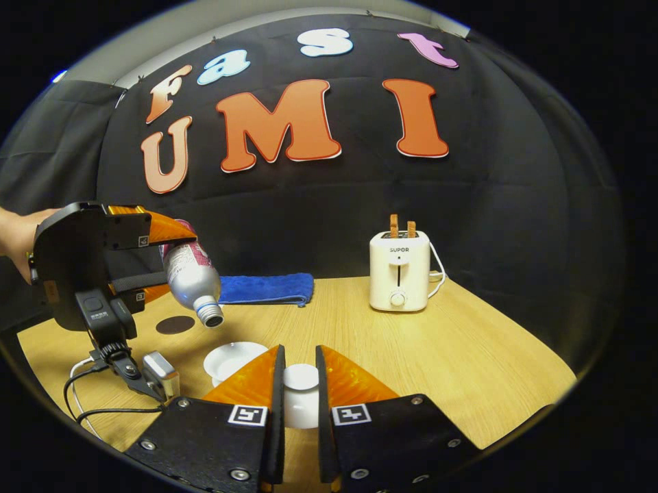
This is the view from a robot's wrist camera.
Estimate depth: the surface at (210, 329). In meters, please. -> 0.370 m
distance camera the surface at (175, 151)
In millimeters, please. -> 551 mm
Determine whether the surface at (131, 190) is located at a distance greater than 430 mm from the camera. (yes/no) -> yes
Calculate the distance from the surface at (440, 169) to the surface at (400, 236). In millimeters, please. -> 249 mm
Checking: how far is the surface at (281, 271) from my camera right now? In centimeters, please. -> 65.9 cm
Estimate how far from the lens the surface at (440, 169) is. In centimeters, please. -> 50.9 cm
